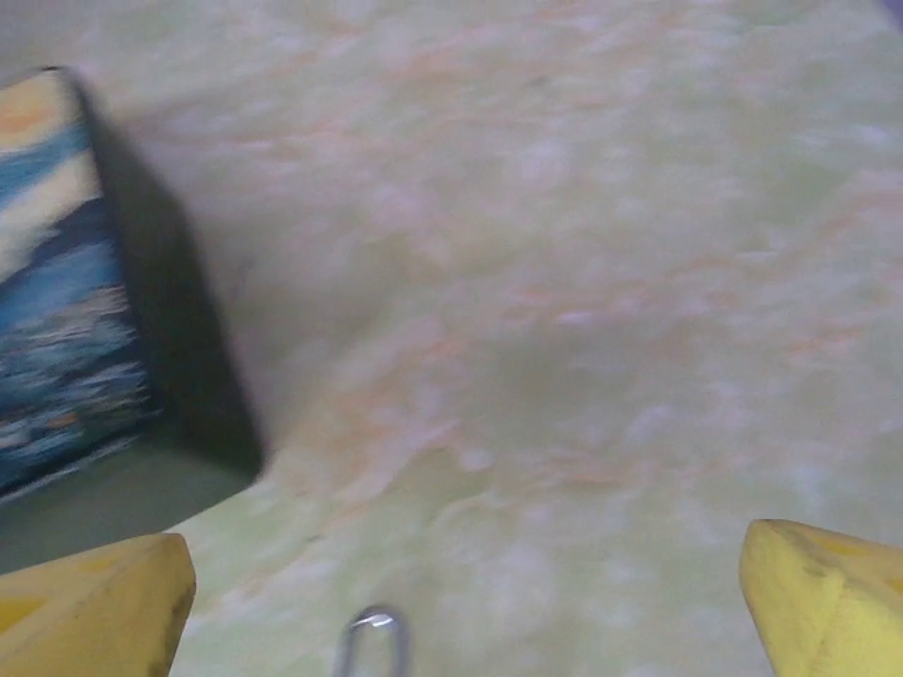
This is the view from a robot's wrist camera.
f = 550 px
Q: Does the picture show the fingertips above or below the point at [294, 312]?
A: Below.
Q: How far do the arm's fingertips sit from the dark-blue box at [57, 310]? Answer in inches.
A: 6.4 inches.
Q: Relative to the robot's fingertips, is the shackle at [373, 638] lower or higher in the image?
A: Lower.
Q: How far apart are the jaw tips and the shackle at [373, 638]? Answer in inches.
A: 5.4 inches.
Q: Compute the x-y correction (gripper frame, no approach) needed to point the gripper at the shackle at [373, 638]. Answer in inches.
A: Left 1.3 inches and down 4.5 inches.
